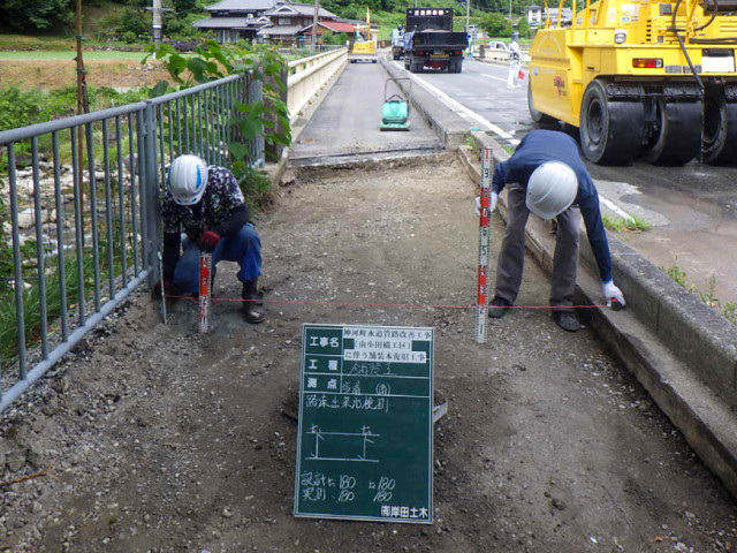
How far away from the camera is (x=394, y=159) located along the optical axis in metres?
10.5

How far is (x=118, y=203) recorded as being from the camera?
16.2 feet

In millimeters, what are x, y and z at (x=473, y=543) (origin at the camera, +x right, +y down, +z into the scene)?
(401, 1015, 2998)

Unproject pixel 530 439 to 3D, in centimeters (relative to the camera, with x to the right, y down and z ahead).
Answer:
(77, 77, 373)

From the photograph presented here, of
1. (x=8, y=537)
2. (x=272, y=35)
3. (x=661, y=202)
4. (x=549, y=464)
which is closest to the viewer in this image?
(x=8, y=537)

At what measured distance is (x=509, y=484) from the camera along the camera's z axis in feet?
11.0

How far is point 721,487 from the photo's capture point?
11.1 ft

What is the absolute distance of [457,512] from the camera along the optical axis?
3178 mm

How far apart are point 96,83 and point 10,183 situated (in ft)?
87.3

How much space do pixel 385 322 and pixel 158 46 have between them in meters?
3.43

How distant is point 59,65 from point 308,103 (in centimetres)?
1781

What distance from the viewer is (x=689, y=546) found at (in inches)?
119

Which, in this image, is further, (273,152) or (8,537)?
(273,152)

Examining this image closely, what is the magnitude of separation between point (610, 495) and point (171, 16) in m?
53.9

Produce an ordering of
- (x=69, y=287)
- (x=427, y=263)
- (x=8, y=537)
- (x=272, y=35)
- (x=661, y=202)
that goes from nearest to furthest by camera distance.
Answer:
(x=8, y=537) → (x=69, y=287) → (x=427, y=263) → (x=661, y=202) → (x=272, y=35)

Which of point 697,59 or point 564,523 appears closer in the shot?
point 564,523

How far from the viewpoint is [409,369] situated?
3166 millimetres

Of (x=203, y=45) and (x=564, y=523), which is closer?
(x=564, y=523)

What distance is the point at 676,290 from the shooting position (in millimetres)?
4516

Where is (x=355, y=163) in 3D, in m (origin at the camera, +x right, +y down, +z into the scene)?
(-0.17, -1.48, 10.24)

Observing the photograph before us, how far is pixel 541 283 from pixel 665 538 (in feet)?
9.70

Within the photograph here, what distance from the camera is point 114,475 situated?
3.36 metres

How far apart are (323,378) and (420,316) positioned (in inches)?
82.3
